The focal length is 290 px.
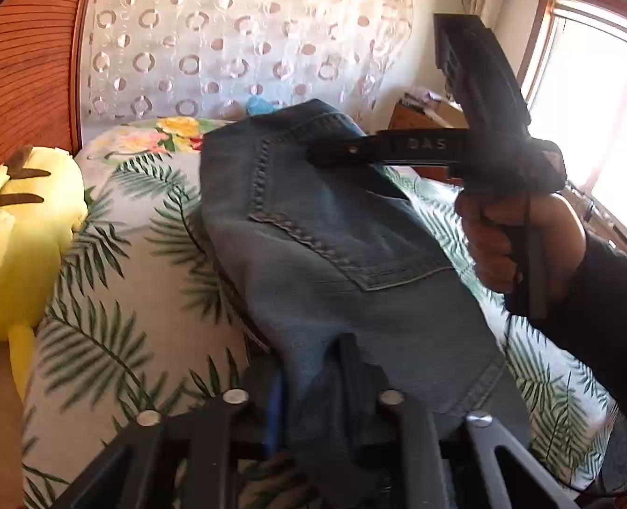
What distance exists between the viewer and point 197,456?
5.1 centimetres

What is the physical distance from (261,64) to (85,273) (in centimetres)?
201.2

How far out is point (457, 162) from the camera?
14.8cm

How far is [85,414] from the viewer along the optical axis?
101 millimetres

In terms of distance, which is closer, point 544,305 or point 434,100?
point 544,305

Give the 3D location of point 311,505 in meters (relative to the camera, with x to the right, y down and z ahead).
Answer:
(-0.001, 0.123, 0.103)

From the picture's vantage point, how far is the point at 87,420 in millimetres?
99

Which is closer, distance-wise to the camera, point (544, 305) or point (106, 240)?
point (544, 305)

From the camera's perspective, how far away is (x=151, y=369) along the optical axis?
13.6 centimetres

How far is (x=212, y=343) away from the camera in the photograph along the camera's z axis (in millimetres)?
161

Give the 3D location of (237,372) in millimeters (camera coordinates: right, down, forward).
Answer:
(-44, 67, 151)

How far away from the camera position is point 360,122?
2.122m

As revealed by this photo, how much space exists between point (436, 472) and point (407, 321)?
90 millimetres

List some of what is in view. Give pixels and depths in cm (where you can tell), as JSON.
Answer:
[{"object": "folded blue denim pants", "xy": [345, 257]}, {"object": "leafy bedspread", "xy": [124, 313], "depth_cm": 15.7}]

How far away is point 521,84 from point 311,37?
5.025ft

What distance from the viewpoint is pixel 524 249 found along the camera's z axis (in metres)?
0.155

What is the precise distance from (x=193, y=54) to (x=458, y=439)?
83.53 inches

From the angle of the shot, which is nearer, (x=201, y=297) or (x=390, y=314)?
(x=390, y=314)
